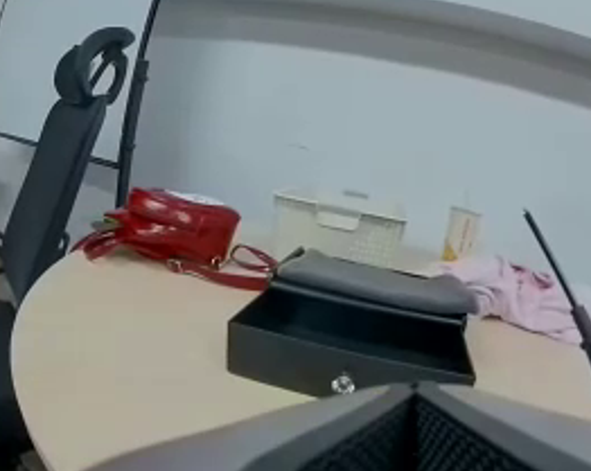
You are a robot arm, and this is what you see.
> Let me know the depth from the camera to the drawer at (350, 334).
40.6 centimeters.
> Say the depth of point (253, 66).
119.3 centimeters.
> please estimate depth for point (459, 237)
76.8 centimeters.
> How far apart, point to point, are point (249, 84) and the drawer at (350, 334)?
107.1 centimeters.
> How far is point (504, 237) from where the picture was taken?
93.2 centimeters.
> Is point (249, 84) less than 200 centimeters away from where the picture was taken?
Yes.
